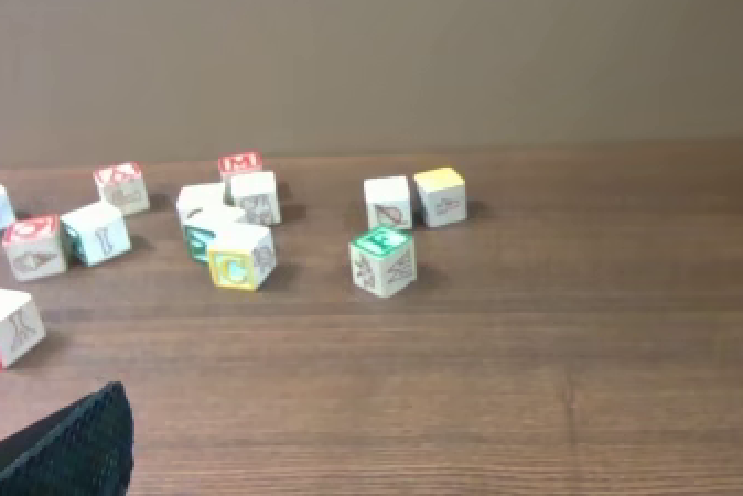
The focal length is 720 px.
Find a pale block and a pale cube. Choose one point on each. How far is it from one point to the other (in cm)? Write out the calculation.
Pale block: pixel (382, 250), depth ~ 43.3 cm
Pale cube: pixel (93, 225), depth ~ 47.7 cm
Difference across the image ~ 20.0 cm
Depth difference = 47.7 - 43.3 = 4.4 cm
Distance = sqrt(difference across the image**2 + depth difference**2) = sqrt(20.0**2 + 4.4**2) = 20.5 cm
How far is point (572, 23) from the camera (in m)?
0.597
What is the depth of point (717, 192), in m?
0.554
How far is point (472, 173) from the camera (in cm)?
59.3
